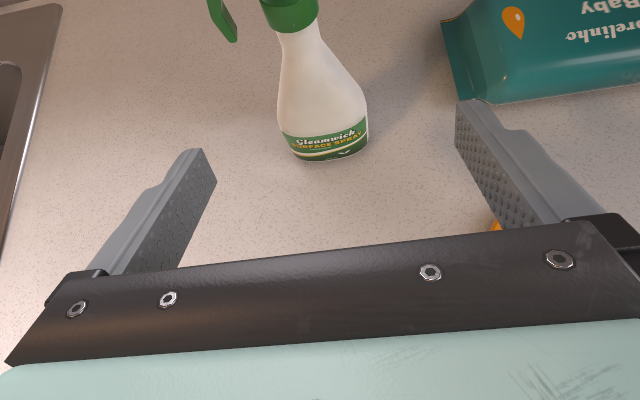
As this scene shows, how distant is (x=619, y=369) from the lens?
41 mm

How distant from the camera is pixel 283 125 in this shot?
29.5 cm

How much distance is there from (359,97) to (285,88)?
6.5cm

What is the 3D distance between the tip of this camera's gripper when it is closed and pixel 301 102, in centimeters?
12.4

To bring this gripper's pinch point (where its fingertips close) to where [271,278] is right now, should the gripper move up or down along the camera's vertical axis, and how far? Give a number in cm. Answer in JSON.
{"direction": "down", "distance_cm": 4.0}

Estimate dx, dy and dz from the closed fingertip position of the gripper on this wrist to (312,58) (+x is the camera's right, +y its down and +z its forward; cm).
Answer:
(-0.8, -7.1, 7.6)

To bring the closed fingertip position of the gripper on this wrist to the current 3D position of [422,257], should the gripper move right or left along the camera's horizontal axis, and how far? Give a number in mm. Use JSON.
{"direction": "right", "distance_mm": 16}

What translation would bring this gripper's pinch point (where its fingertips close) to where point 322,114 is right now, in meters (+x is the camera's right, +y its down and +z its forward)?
(0.000, -0.046, 0.124)

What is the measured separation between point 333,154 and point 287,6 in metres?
0.163

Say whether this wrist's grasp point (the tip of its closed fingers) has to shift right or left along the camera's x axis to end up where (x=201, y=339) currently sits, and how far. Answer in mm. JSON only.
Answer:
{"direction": "left", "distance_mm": 23}

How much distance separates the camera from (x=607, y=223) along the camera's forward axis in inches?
2.87

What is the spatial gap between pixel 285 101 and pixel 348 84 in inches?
2.03

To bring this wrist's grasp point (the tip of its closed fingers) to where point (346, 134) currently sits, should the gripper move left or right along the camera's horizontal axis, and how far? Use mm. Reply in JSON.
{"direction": "right", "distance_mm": 21}

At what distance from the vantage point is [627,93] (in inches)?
12.59

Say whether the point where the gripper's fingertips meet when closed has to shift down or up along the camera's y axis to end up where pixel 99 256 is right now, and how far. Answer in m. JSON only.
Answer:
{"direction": "down", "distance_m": 0.042}

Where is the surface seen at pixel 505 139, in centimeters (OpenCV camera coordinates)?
(5.9, -1.9, 10.7)

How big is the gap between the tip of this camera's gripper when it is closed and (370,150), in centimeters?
20.3

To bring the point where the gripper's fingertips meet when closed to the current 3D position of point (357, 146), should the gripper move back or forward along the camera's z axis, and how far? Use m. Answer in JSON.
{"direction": "forward", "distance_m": 0.179}

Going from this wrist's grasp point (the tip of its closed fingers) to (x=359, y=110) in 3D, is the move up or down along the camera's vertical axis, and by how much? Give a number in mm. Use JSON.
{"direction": "up", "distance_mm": 52}

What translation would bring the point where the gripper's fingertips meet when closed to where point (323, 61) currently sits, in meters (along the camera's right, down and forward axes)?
(0.000, -0.072, 0.083)
